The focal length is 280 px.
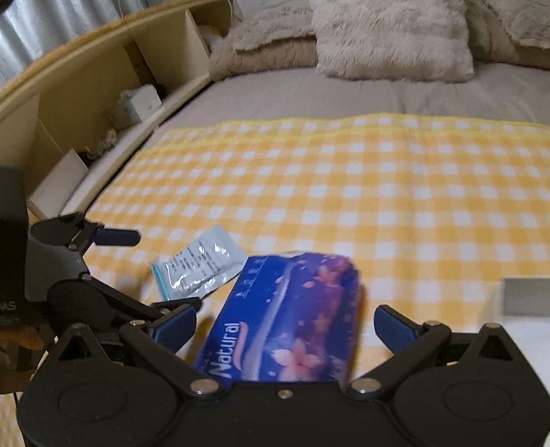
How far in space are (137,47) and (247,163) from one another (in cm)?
79.9

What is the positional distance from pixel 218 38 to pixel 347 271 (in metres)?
1.05

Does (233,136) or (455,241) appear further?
(233,136)

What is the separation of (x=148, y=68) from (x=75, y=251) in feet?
3.02

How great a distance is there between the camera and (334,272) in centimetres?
17.8

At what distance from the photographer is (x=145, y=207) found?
378mm

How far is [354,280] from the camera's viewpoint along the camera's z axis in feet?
0.59

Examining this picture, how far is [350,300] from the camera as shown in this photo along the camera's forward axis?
171 millimetres

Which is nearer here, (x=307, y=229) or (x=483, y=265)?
(x=483, y=265)

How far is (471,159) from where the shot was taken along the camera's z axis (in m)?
0.26

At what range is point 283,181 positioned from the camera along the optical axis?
338 mm

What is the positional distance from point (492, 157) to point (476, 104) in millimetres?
161

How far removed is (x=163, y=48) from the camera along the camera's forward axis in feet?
2.42

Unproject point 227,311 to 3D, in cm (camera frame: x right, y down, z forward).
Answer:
(-2.9, 5.4, 16.1)

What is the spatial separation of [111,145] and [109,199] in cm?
24.0

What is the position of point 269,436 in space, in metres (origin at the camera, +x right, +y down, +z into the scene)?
(-0.002, 0.039, 0.040)

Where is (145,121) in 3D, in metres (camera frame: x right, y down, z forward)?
(-0.336, -0.269, 0.626)

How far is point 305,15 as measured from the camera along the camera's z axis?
556mm

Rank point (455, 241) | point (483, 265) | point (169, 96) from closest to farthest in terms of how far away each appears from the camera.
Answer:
point (483, 265) → point (455, 241) → point (169, 96)

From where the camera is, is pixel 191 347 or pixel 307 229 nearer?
pixel 191 347

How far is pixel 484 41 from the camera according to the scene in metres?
0.41

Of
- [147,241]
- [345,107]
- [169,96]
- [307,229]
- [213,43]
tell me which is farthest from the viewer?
[213,43]

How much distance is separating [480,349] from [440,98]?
46.4 cm
